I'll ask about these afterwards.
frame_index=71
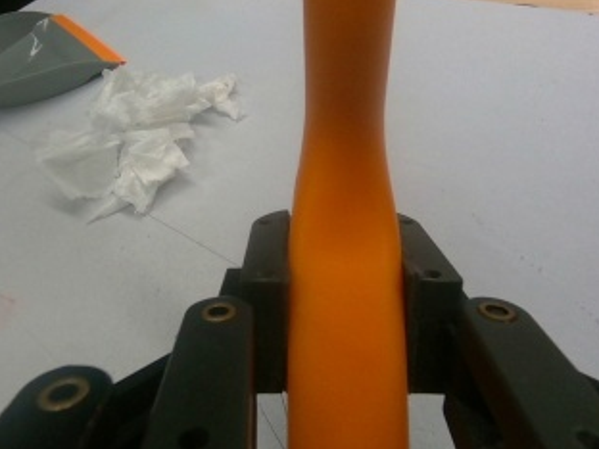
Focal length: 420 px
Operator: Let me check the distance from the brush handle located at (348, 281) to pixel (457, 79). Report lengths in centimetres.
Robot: roughly 25.6 cm
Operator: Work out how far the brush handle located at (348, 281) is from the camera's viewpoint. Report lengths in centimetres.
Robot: Around 8.1 cm.
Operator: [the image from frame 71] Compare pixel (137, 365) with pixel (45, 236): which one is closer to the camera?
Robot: The nearer one is pixel (137, 365).
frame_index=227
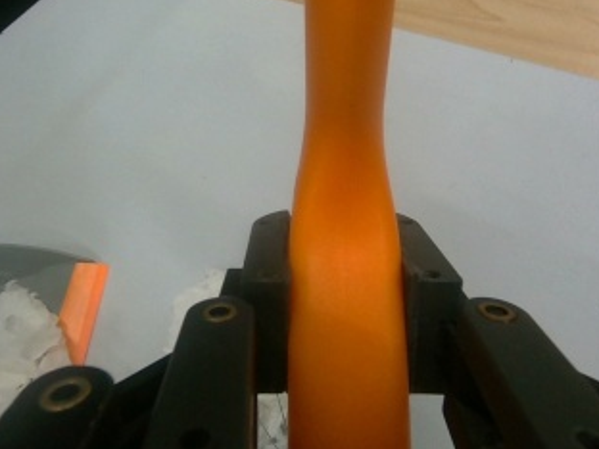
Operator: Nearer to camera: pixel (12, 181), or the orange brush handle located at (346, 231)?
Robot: the orange brush handle located at (346, 231)
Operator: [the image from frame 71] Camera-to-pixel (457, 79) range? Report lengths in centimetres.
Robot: Around 28.8 cm.
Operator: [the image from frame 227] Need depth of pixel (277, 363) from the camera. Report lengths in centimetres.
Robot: Approximately 7.9 cm.
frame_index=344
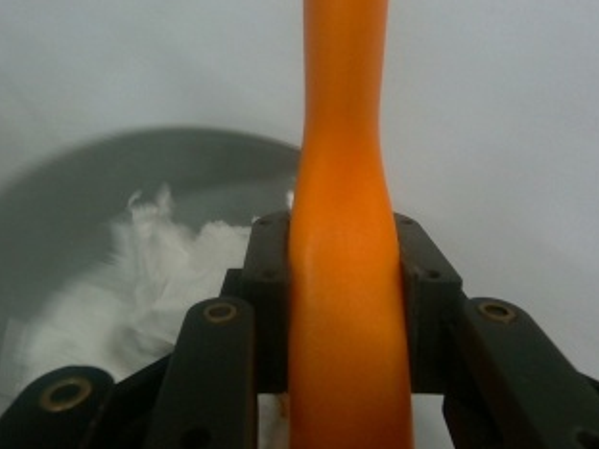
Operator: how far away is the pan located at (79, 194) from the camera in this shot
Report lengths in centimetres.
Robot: About 19.7 cm from the camera.
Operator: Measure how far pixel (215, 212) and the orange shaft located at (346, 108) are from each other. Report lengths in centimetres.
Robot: Roughly 10.0 cm.
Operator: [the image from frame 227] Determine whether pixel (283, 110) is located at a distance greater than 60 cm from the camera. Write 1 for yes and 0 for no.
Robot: 0
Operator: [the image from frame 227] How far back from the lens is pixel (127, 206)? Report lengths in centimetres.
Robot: Maybe 23.7 cm.
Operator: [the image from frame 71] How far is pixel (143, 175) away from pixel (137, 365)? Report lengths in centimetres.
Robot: Straight line: 11.5 cm.
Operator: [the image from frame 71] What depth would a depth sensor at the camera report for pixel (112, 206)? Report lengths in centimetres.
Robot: Close to 27.4 cm.
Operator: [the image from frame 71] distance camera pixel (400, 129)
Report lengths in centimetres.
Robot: About 26.9 cm from the camera.
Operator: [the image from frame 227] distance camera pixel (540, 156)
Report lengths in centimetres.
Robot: Approximately 20.0 cm.
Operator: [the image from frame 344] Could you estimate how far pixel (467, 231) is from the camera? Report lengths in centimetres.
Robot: Depth: 15.5 cm.
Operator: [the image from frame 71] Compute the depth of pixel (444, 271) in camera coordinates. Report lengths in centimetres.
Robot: Approximately 7.9 cm.
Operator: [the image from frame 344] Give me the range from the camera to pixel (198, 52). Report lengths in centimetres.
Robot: About 21.5 cm.
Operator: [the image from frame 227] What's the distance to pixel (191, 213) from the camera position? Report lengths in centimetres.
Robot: Estimated at 22.6 cm.
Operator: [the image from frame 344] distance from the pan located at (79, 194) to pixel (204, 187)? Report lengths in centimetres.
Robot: My estimate is 6.3 cm.
